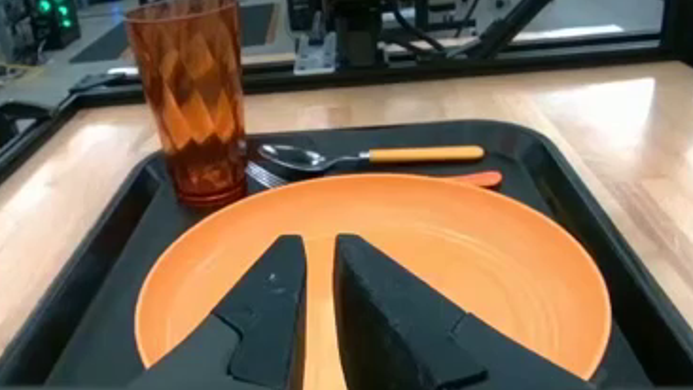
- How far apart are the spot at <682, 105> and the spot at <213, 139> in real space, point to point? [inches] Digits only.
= 17.5
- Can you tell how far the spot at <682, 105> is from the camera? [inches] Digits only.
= 24.3
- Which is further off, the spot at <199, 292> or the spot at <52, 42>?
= spot at <52, 42>
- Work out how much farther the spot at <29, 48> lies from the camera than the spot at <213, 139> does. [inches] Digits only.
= 158.7
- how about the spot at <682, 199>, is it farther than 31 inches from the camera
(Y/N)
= N
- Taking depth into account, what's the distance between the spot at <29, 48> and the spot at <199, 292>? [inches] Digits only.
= 194.5
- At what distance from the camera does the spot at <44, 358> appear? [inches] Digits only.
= 13.2
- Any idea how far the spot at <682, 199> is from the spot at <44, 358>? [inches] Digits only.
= 17.2
